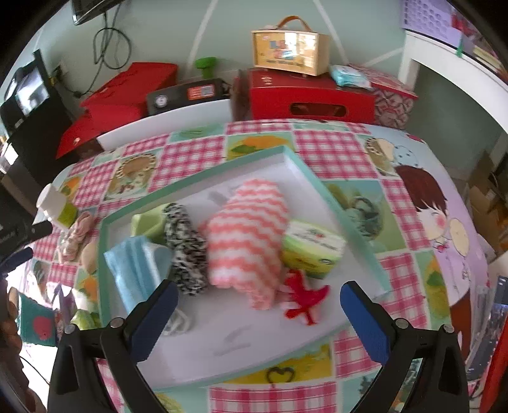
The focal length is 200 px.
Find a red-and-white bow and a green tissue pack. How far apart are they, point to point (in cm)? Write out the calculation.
Red-and-white bow: pixel (301, 298), depth ≈ 16.0 cm
Green tissue pack: pixel (312, 251), depth ≈ 14.3 cm
Offset in the image plane ≈ 4.5 cm
Depth offset = 16.0 − 14.3 = 1.7 cm
Total distance = √(offset in the image plane² + depth offset²) = √(4.5² + 1.7²) = 4.8 cm
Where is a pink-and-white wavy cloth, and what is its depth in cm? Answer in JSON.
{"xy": [247, 235], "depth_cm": 16.7}
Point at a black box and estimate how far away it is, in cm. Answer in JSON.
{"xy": [187, 94], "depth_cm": 35.1}
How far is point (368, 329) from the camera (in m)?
0.069
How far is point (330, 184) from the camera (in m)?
0.259
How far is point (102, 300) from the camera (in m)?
0.163
